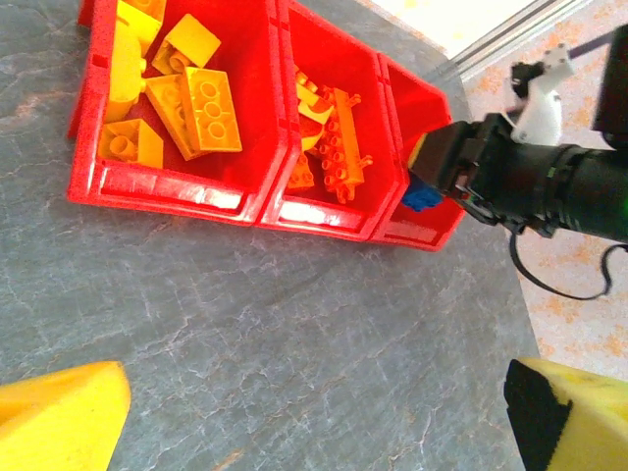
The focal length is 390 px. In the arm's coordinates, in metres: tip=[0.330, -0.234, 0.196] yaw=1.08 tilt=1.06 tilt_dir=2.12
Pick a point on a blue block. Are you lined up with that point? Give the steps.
Blue block: at (422, 198)
Going straight down, the gripper lands at: (107, 390)
Error right in the image ≈ 0.223 m
Error up in the image ≈ 0.169 m
Image right, in the arm's axes = (cos(yaw), sin(yaw)) = (cos(1.08), sin(1.08)) = (0.471, 0.882)
Image up, in the arm's axes = (-sin(yaw), cos(yaw)) = (-0.882, 0.471)
Move = error right · image right + error up · image up = 0.223 · (0.471, 0.882) + 0.169 · (-0.882, 0.471) = (-0.044, 0.276) m
New position = tip + move = (0.330, -0.234) + (-0.044, 0.276) = (0.286, 0.042) m
Length of the move = √((-0.044)² + 0.276²) = 0.279 m
Lined up (within 0.02 m)? 0.279 ≥ 0.02, so no
